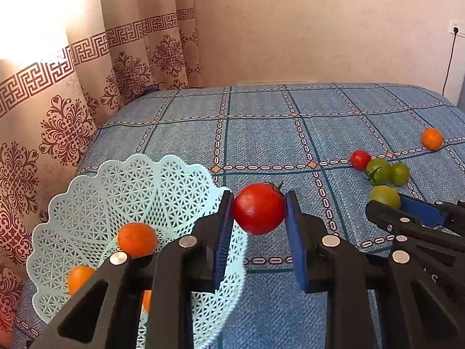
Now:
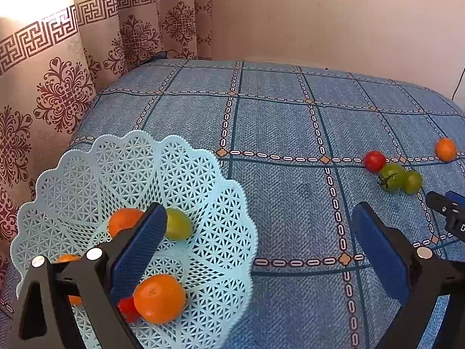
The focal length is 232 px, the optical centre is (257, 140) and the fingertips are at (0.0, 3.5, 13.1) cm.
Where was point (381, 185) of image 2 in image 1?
[369, 180]
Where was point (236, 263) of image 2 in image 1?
[232, 259]
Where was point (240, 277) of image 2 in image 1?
[236, 269]
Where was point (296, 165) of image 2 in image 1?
[285, 173]
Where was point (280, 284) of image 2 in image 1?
[278, 279]
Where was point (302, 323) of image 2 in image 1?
[303, 315]
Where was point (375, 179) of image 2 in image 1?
[363, 176]
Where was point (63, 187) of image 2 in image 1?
[73, 210]
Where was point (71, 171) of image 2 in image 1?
[80, 194]
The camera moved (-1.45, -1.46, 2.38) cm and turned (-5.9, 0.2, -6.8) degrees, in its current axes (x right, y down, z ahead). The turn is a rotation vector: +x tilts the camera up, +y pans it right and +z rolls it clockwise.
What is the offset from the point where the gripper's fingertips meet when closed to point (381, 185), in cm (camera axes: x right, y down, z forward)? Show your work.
Match in image 1: (369, 180)
Lens distortion: too large to triangulate
Estimated depth ≈ 24.5 cm
Right of the camera ≈ 14.9 cm
Down from the camera ≈ 5.3 cm
From the fingertips = (right, down, depth) − fingertips = (14.9, 5.3, 24.5) − (0.0, 3.5, 13.1) = (14.9, 1.8, 11.4) cm
Would closing now pinch that exact spot? no
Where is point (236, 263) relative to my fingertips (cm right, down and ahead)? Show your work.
Match in image 1: (232, 259)
Lens distortion: large, but it has little effect on this depth
Without the rotation = (232, 259) rotated by (5.9, -0.2, 6.8) degrees = (220, 227)
Shift in y = 227 − 263 = -36 px
Pixels from centre = 227 − 140 = 87 px
Depth = (focal length × move down − pixels from centre × move ahead) ÷ shift = (232 × (-1.46) − 87 × 2.38) ÷ (-36) = (-338.72 − 207.06) ÷ (-36) = -545.78 ÷ (-36) = 15.2 cm
Right of the camera ≈ -1.5 cm
Down from the camera ≈ 9.0 cm
From the fingertips = (right, down, depth) − fingertips = (-1.5, 9.0, 15.2) − (0.0, 3.5, 13.1) = (-1.5, 5.5, 2.1) cm
Would closing now pinch that exact spot? no
